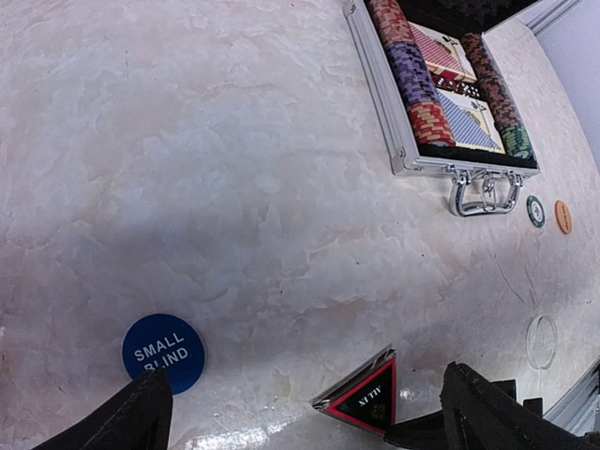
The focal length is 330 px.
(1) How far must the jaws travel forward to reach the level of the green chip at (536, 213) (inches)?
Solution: 9.6 inches
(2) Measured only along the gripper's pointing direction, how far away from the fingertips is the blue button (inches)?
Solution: 2.5 inches
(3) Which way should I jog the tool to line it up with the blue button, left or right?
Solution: Left
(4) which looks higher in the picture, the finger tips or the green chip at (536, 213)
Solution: The green chip at (536, 213)
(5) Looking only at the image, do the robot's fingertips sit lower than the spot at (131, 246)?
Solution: Yes
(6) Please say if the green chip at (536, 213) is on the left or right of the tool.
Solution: Right
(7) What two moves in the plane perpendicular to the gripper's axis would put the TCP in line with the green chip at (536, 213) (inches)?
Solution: 11.4 inches right, then 1.8 inches down
